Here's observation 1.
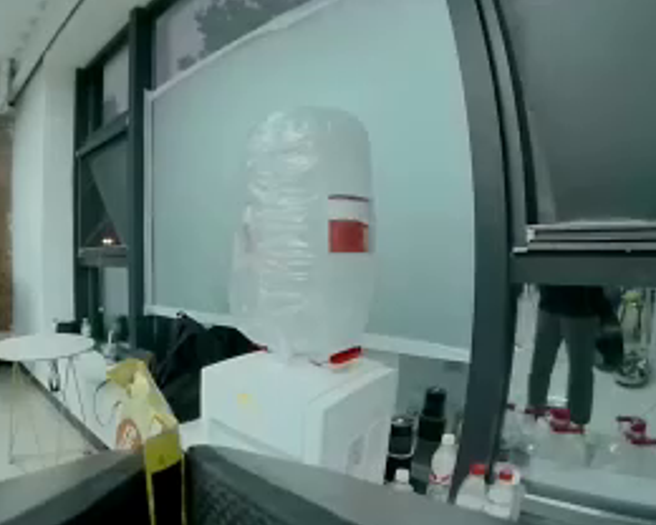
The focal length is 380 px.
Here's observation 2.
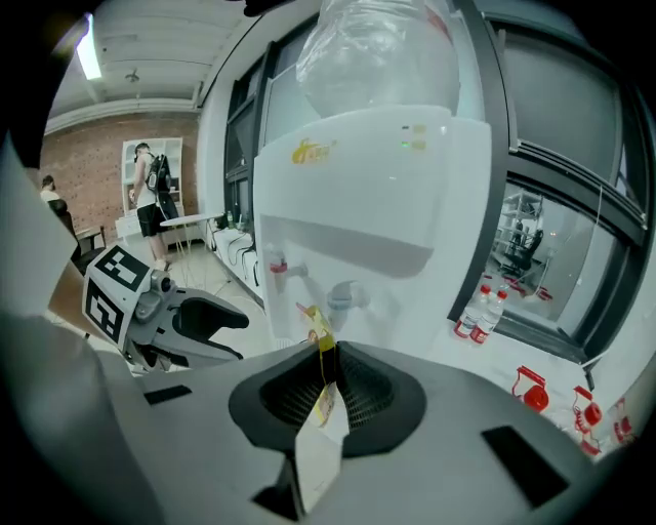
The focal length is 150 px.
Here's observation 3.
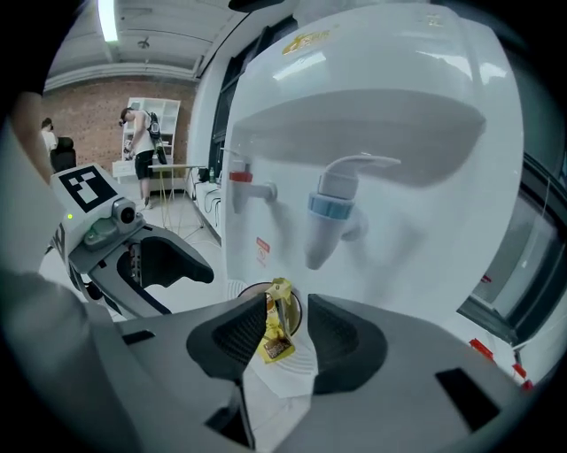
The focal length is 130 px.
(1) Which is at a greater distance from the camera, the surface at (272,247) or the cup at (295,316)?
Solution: The surface at (272,247).
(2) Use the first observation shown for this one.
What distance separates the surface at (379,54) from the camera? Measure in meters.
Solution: Around 1.28 m.
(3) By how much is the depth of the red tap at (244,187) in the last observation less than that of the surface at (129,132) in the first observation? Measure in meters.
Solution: 1.83 m.
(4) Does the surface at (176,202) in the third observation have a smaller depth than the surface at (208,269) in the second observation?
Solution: No.
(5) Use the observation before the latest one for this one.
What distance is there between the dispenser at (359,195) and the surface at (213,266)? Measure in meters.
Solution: Around 2.26 m.
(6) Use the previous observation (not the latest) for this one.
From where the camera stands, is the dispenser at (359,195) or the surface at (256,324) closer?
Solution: The dispenser at (359,195).
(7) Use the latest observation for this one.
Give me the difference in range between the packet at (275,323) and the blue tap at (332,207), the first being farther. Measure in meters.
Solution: Around 0.06 m.
